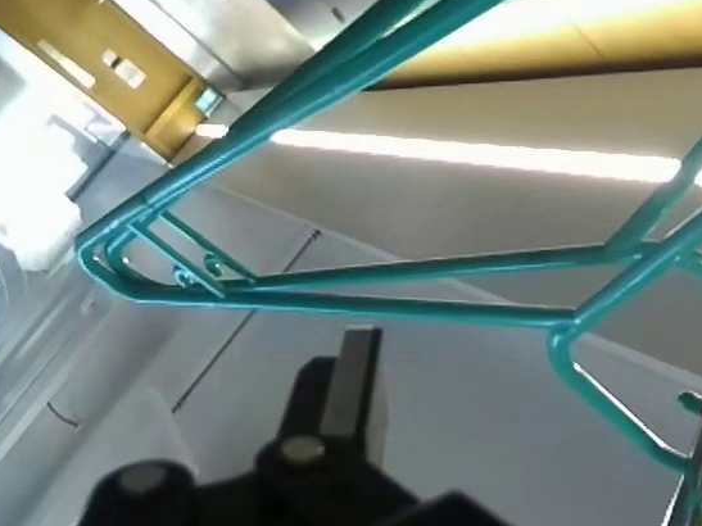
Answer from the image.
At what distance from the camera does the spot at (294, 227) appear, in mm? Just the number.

5072

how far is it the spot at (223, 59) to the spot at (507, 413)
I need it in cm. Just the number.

593.7

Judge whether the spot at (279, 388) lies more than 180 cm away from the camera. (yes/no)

yes

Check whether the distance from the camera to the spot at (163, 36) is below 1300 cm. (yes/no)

yes

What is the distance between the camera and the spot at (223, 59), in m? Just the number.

7.857

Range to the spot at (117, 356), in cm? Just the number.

602.7

